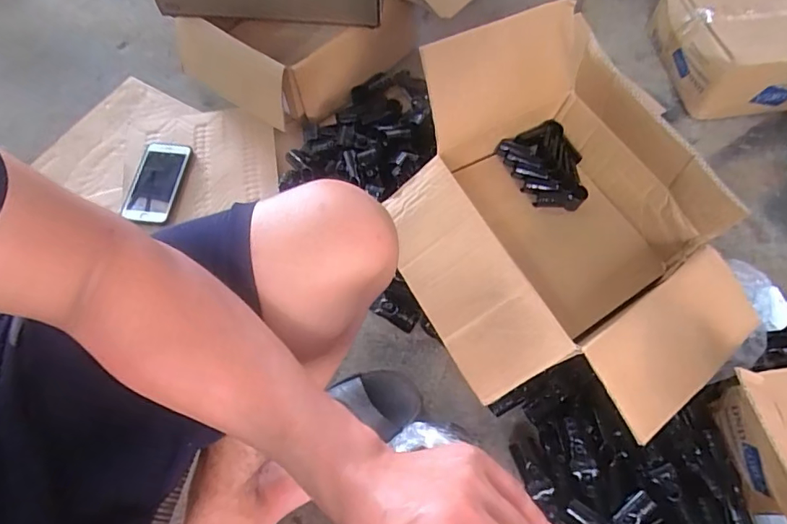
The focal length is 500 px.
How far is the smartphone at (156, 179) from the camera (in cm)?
87.8
